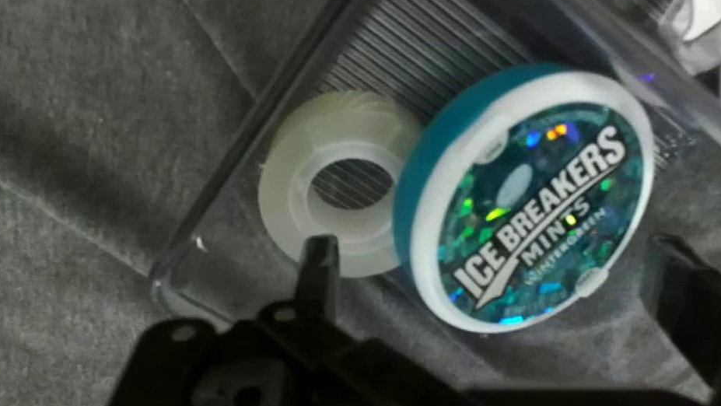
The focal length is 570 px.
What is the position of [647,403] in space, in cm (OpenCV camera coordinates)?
(4.6, 3.2, 9.1)

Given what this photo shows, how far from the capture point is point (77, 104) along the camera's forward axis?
180 millimetres

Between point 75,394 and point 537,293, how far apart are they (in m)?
0.182

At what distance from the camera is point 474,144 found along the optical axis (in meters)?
0.152

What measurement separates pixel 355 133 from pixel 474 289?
6.0 cm

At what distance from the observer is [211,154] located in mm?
187

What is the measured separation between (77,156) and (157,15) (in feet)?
0.180

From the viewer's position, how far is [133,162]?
0.619 feet

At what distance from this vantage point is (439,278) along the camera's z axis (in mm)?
165

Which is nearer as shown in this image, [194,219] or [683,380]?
[194,219]

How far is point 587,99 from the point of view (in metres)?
0.155

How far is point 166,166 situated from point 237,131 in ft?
0.089

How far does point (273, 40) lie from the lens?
0.171 meters

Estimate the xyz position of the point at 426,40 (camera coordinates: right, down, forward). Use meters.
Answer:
(0.020, -0.049, 0.169)

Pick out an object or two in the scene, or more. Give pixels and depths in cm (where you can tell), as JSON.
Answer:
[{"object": "pale tape roll", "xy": [283, 183], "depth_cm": 18.4}, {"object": "clear plastic bin", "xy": [426, 23]}]

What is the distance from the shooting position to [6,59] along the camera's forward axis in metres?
0.175

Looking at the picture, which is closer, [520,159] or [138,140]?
[520,159]

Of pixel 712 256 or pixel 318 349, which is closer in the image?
pixel 318 349
